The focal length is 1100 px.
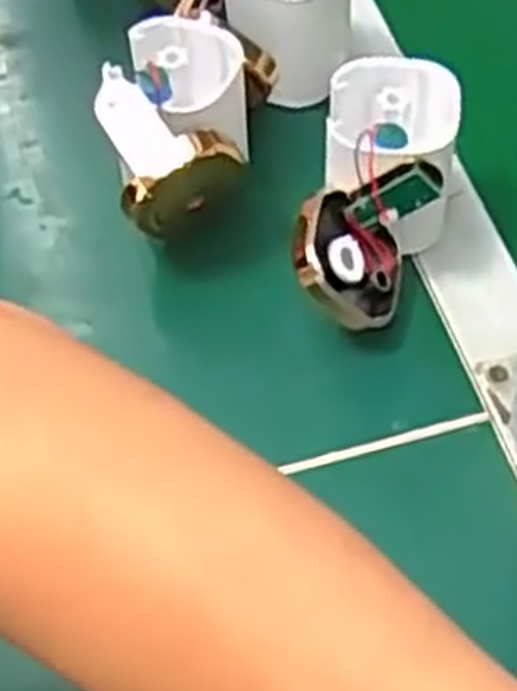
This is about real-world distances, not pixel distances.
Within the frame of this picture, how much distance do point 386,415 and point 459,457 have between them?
0.036 meters

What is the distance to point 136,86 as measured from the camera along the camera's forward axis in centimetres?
48.2

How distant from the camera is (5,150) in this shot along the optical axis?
0.562 metres

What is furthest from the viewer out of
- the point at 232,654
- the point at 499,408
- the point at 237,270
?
the point at 237,270

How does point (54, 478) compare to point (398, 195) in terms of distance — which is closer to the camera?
point (54, 478)

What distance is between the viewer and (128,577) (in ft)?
0.725

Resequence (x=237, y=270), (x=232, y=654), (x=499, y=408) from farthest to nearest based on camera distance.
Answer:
(x=237, y=270), (x=499, y=408), (x=232, y=654)

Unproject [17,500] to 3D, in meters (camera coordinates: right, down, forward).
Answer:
(-0.049, 0.032, 0.225)

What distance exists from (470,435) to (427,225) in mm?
101

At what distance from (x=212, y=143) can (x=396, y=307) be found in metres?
0.103

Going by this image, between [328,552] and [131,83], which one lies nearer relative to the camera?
[328,552]

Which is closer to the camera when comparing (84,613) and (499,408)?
(84,613)

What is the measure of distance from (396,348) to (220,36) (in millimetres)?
160

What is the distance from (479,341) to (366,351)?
5.2cm

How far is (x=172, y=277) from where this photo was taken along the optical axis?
51.2 cm

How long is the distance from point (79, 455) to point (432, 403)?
9.93 inches

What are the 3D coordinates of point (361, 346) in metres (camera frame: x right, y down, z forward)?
(0.044, 0.001, 0.476)

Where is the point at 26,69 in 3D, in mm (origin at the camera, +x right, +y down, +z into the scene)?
(-119, -140, 593)

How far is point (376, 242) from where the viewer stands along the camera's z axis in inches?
18.90

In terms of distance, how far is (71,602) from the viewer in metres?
0.228

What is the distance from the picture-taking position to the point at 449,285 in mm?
500

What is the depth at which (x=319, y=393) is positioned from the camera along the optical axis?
47.3 centimetres

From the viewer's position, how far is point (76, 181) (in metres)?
0.533
